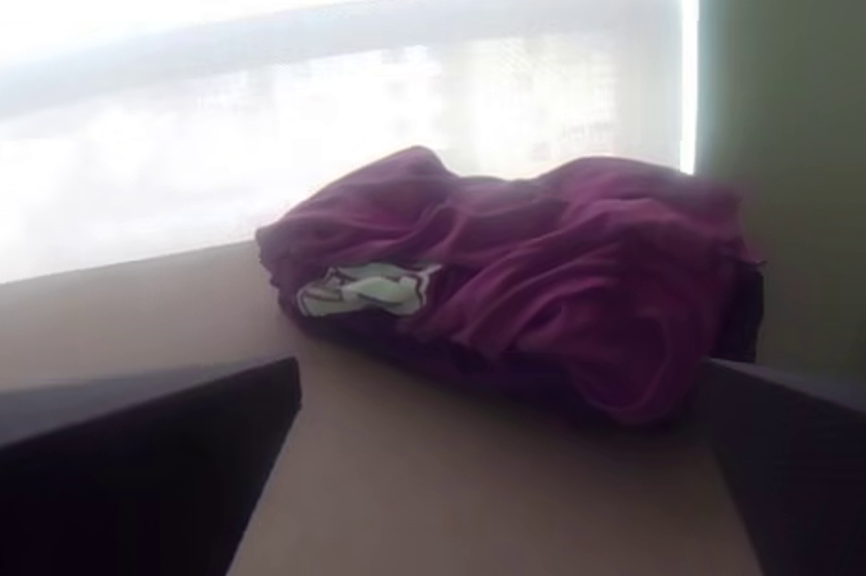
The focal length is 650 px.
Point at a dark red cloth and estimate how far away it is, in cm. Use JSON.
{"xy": [598, 263], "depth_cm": 26.5}
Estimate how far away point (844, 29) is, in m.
0.88
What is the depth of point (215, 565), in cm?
7.2
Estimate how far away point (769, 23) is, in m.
0.84
